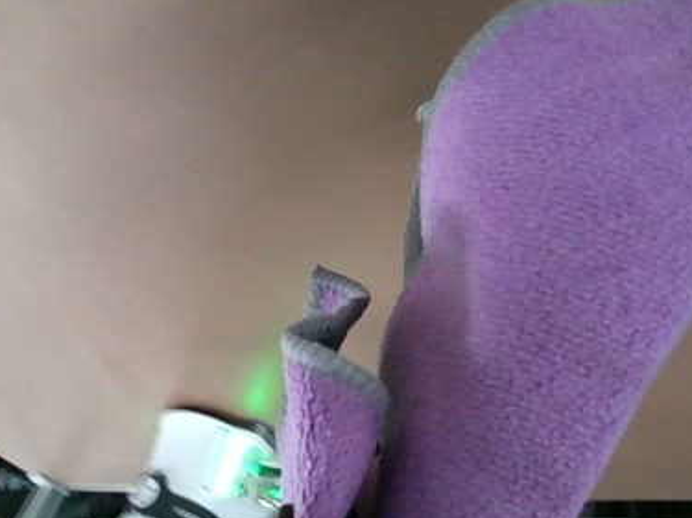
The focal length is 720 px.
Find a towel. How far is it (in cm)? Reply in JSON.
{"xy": [584, 297], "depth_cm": 15.9}
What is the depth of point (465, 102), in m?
0.188
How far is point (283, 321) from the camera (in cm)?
71.5
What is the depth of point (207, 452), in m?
0.898
